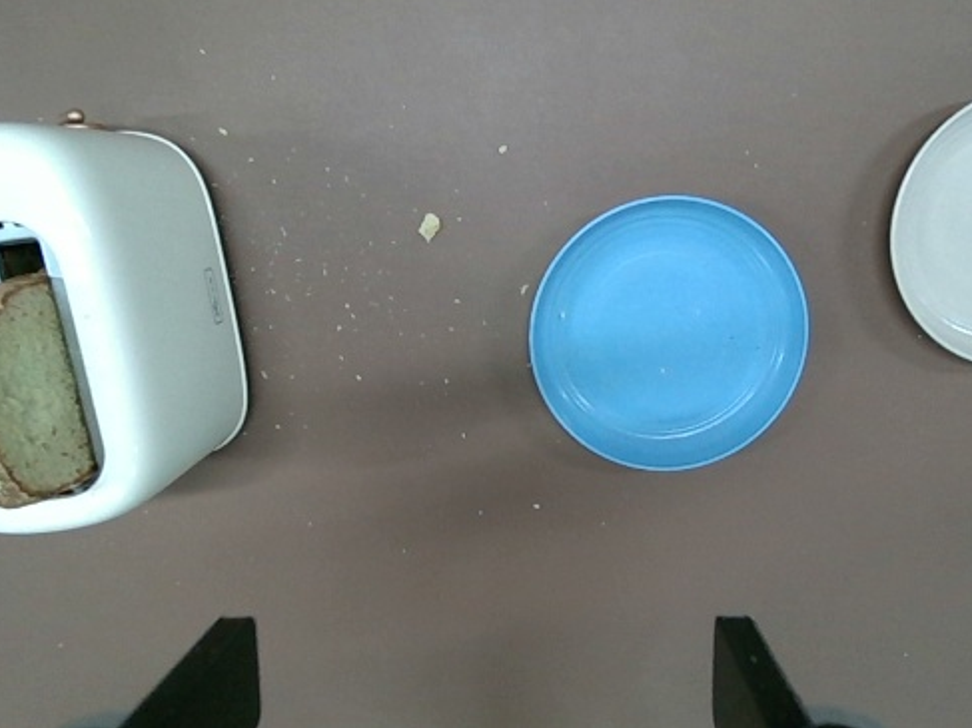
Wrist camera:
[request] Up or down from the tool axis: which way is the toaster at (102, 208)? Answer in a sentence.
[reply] In the tool frame, the vertical direction toward the toaster at (102, 208) is up.
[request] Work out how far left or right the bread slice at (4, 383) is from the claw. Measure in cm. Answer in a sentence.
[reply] The lateral offset of the bread slice at (4, 383) from the gripper fingertips is 24cm to the left.
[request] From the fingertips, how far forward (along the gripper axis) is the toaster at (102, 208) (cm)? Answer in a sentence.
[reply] Measured along the approach axis, the fingertips are short of the toaster at (102, 208) by 25cm.
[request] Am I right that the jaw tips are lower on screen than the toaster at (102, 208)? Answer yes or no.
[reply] Yes.
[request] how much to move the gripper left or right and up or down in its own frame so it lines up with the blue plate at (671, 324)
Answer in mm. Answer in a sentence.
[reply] To line the gripper up with the blue plate at (671, 324) in its own frame, it should move 107mm to the right and 40mm up.
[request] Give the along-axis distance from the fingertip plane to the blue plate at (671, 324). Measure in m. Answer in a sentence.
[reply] The along-axis distance from the fingertips to the blue plate at (671, 324) works out to 0.40m.
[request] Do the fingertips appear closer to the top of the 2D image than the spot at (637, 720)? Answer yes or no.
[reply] Yes.
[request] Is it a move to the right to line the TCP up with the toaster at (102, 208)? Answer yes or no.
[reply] no
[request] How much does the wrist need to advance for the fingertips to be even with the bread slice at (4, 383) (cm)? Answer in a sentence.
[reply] The gripper's remaining advance to be level with the bread slice at (4, 383) is 20cm.
